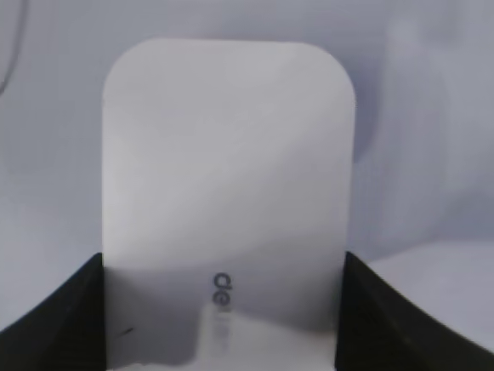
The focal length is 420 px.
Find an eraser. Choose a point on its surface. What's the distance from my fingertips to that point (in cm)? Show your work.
Where the fingertips would meet: at (219, 276), depth ~ 12.1 cm
Eraser: at (227, 196), depth ~ 10.1 cm
Forward = object depth - fingertip depth = 10.1 - 12.1 = -2.0 cm
Right of the fingertips ~ 0.2 cm
Down from the fingertips ~ -2.4 cm
Distance = sqrt(forward**2 + right**2 + down**2) = sqrt((-2.0)**2 + 0.2**2 + (-2.4)**2) = 3.1 cm
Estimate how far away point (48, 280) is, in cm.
14.5
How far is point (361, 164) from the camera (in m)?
0.124
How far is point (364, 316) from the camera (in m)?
0.090
